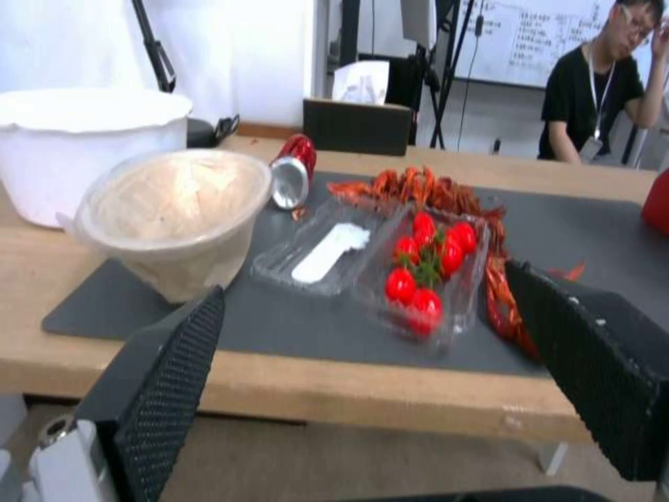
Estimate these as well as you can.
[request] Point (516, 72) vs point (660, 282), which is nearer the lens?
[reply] point (660, 282)
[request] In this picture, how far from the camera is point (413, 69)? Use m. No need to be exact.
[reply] 2.14
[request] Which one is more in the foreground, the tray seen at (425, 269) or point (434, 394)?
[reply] point (434, 394)
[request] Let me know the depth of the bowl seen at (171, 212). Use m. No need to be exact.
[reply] 0.36
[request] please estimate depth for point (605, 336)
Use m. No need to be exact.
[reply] 0.07
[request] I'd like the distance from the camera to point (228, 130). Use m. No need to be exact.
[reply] 0.76
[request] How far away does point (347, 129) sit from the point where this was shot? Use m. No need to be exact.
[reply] 0.73
